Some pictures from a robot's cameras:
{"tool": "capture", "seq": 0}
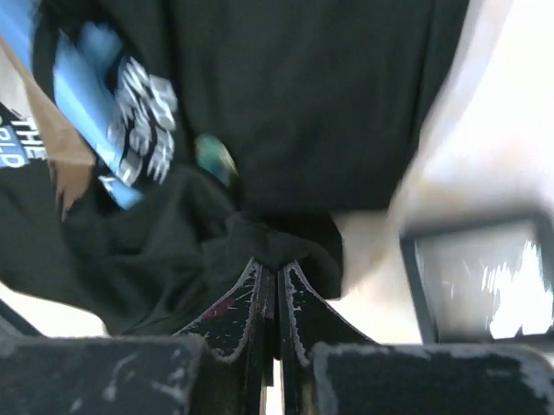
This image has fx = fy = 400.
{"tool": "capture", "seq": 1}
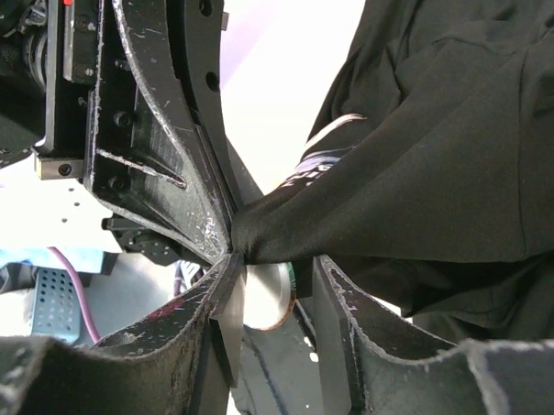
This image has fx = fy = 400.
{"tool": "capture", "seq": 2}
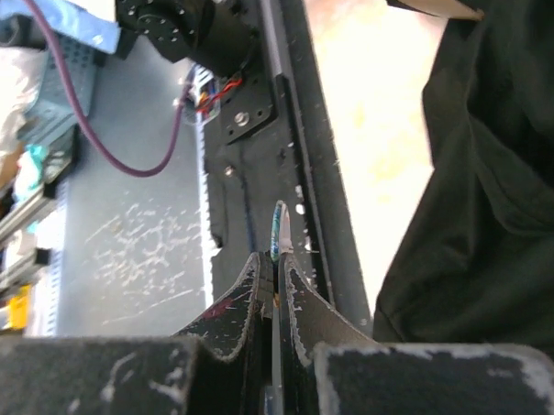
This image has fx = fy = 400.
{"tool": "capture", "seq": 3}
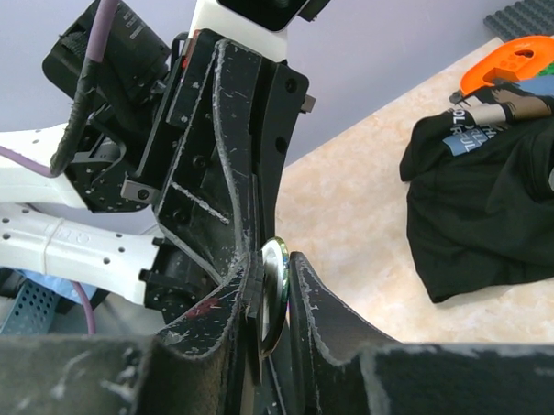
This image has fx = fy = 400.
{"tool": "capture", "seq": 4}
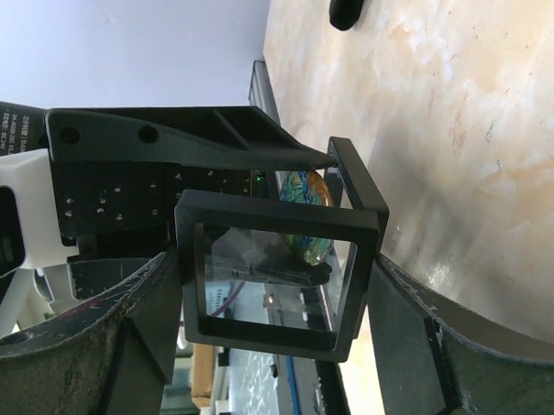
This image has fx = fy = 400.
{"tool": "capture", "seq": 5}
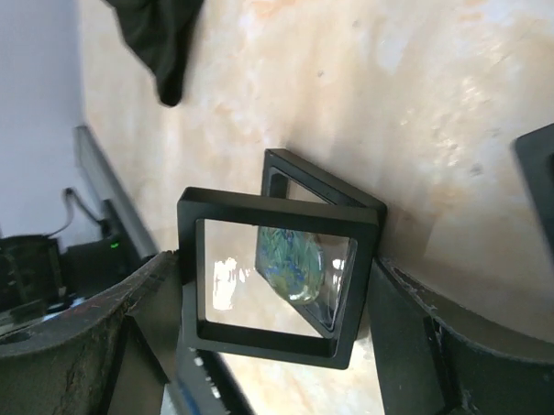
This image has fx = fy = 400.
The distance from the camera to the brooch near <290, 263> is 152 mm.
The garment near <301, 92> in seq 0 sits 217 mm from the camera.
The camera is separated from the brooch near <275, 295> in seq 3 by 131 mm.
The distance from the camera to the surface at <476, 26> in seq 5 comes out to 108 mm.
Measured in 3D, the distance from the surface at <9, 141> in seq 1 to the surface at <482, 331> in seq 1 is 326 mm.
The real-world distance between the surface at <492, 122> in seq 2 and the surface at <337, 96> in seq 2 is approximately 159 mm.
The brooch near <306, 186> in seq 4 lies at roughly 166 mm from the camera.
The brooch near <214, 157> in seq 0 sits 245 mm from the camera.
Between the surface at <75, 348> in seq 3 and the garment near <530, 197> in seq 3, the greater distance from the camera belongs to the garment near <530, 197> in seq 3.
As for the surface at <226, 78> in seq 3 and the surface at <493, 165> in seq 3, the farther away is the surface at <493, 165> in seq 3.
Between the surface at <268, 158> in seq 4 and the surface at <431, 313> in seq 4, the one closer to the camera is the surface at <431, 313> in seq 4.
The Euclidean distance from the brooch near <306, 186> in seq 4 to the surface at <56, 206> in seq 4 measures 118 mm.
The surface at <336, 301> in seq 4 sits 157 mm from the camera.
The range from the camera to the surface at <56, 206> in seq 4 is 188 mm.
